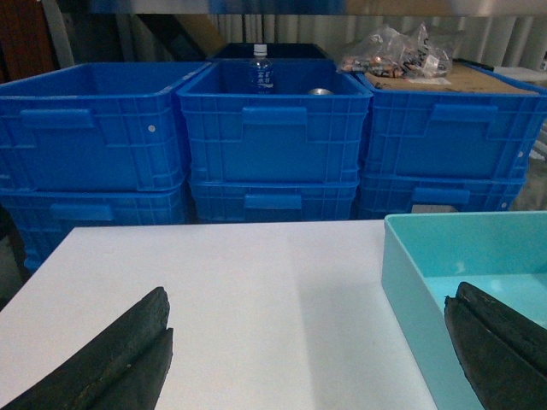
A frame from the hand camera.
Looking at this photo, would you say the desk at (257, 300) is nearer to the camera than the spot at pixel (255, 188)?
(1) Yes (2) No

1

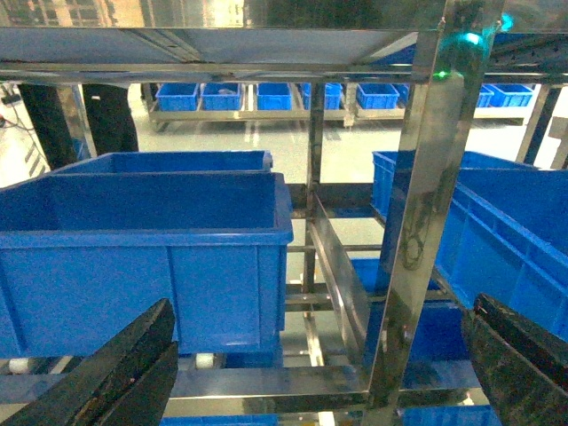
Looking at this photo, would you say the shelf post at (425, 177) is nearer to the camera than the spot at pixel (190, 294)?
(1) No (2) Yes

2

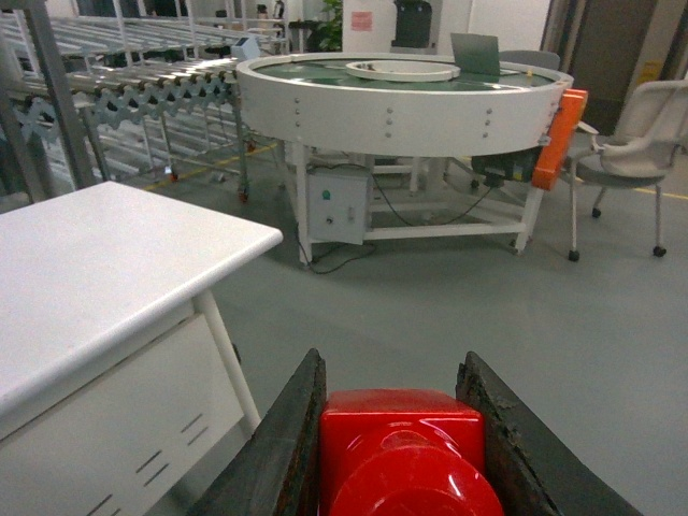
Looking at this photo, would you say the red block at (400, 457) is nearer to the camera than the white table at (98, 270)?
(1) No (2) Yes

2

